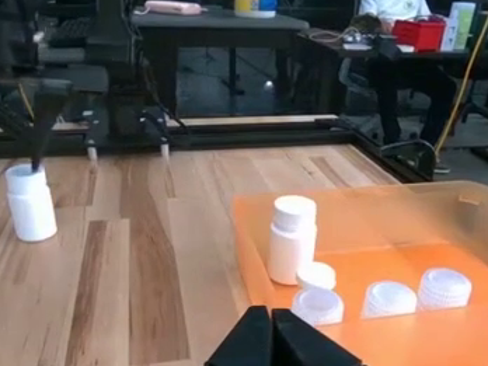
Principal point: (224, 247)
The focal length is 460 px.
- Where in 3D space is the white bottle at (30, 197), relative to the camera? Use the camera axes x right, y down, z forward and give the answer in centimetres.
= -19.8, -4.9, 44.4
